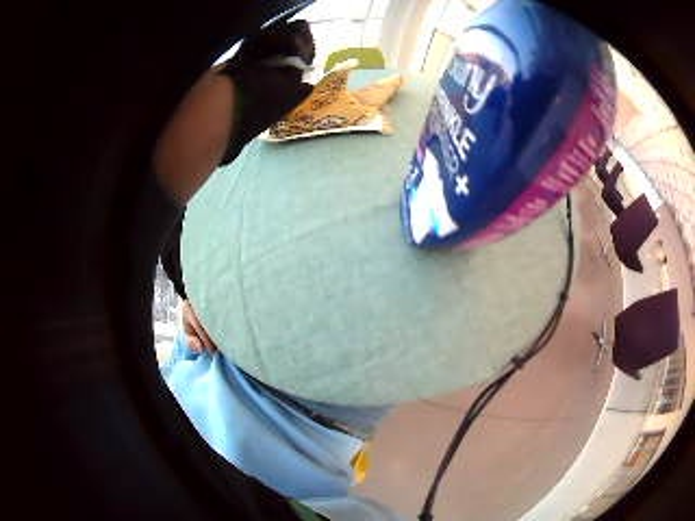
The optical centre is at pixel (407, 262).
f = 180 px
The camera depth at pixel [452, 387] is 15 centimeters.
The camera is separated from pixel [396, 233] by 19 centimeters.
The actual distance between pixel [396, 233] and pixel [437, 389] is close to 17 centimeters.
Pixel [402, 246] lies at roughly 18 centimeters from the camera.
Pixel [437, 389] is at a depth of 15 centimeters.
